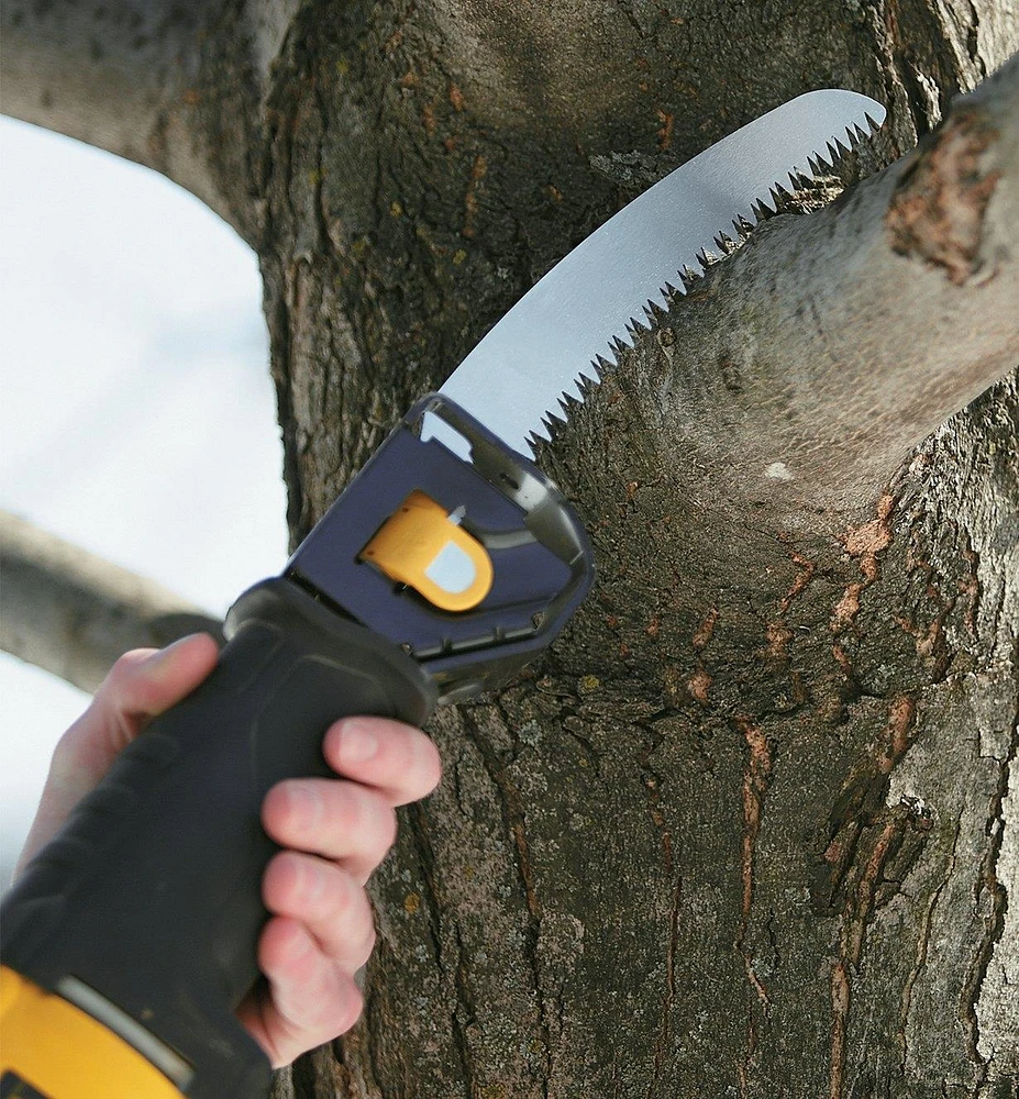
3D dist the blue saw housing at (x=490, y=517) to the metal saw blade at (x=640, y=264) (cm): 9.4
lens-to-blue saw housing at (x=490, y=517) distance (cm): 49.6
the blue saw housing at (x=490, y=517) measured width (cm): 7.4
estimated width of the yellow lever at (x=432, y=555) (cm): 2.4
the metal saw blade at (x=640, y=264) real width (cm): 3.0
